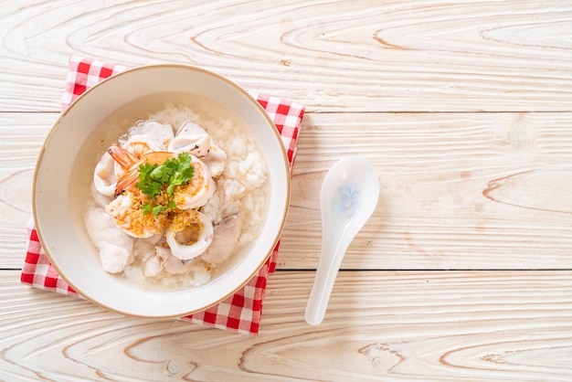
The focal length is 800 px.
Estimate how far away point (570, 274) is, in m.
0.641
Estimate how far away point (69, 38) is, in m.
0.639
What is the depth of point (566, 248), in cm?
64.3
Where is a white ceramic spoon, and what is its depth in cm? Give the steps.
Location: (340, 224)
Edges: (311, 324), (358, 156)
Span in the image = sqrt((358 - 311)**2 + (324 - 156)**2) = 174 px
Actual span ~ 13.6 cm
Distance = focal length * actual span / span in the image = 800 * 13.6 / 174 = 62.5 cm
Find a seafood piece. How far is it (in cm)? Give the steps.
Location: (109, 240)
Edges: (90, 207), (124, 269)
Span in the image = sqrt((124 - 90)**2 + (269 - 207)**2) = 71 px
Actual span ~ 5.1 cm
Distance = focal length * actual span / span in the image = 800 * 5.1 / 71 = 57.5 cm
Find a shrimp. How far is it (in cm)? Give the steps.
Location: (182, 192)
Edges: (110, 153), (214, 192)
Span in the image = sqrt((214 - 110)**2 + (192 - 153)**2) = 111 px
Actual span ~ 7.8 cm
Distance = focal length * actual span / span in the image = 800 * 7.8 / 111 = 56.2 cm
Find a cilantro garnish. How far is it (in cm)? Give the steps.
Location: (164, 182)
Edges: (142, 208), (187, 153)
Span in the image = sqrt((187 - 142)**2 + (208 - 153)**2) = 71 px
Actual span ~ 5.0 cm
Distance = focal length * actual span / span in the image = 800 * 5.0 / 71 = 56.3 cm
